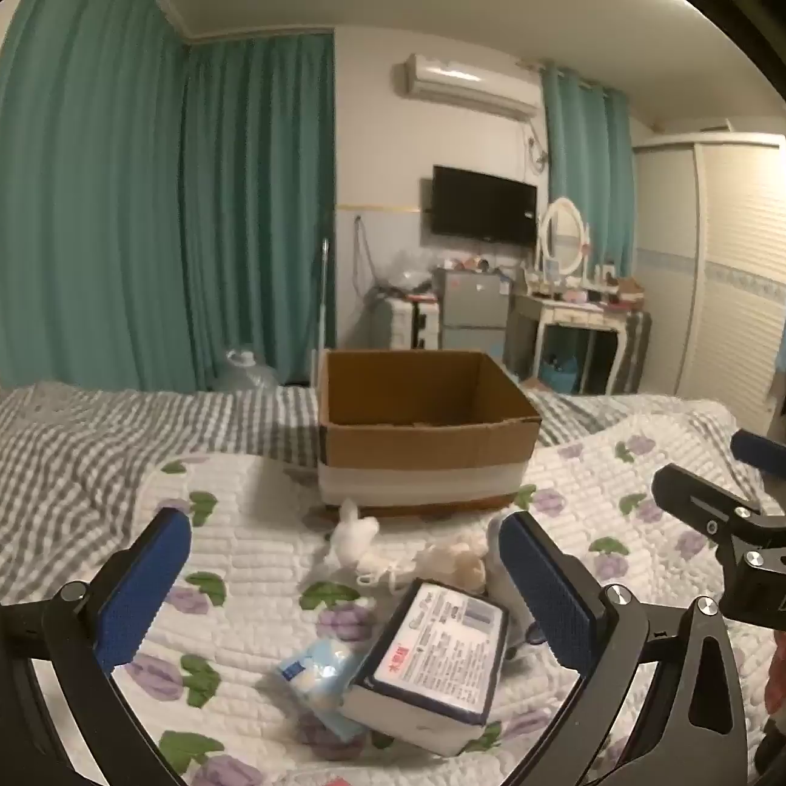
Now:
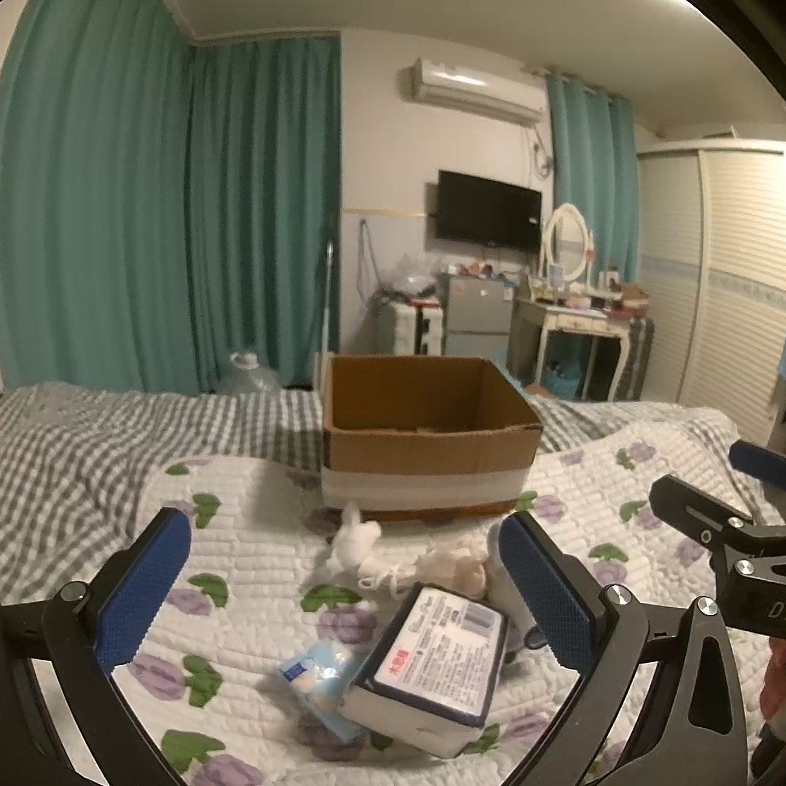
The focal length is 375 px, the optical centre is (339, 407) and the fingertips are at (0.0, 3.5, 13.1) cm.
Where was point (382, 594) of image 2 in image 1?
[381, 590]
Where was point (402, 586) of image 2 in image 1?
[401, 582]
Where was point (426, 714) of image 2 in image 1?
[426, 712]
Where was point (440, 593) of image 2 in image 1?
[439, 589]
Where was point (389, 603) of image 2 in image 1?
[388, 600]
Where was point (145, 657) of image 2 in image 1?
[142, 657]
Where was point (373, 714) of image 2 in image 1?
[373, 712]
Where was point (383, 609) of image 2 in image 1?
[382, 606]
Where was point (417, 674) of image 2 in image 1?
[418, 672]
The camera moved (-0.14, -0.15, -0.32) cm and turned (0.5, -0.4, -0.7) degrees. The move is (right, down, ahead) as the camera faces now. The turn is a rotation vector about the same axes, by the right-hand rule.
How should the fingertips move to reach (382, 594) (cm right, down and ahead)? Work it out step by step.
In image 1: (381, 590)
Lens distortion: too large to triangulate
Depth ~ 28.7 cm
Right of the camera ~ 3.7 cm
Down from the camera ~ 15.7 cm
From the fingertips = (right, down, depth) - fingertips = (3.7, 15.7, 28.7) - (0.0, 3.5, 13.1) = (3.7, 12.2, 15.6) cm
Is that point where the fingertips would close? no
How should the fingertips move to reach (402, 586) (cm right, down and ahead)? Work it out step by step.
In image 1: (401, 582)
Lens distortion: too large to triangulate
Depth ~ 27.0 cm
Right of the camera ~ 5.0 cm
Down from the camera ~ 14.1 cm
From the fingertips = (right, down, depth) - fingertips = (5.0, 14.1, 27.0) - (0.0, 3.5, 13.1) = (5.0, 10.6, 13.9) cm
Is that point where the fingertips would close? no
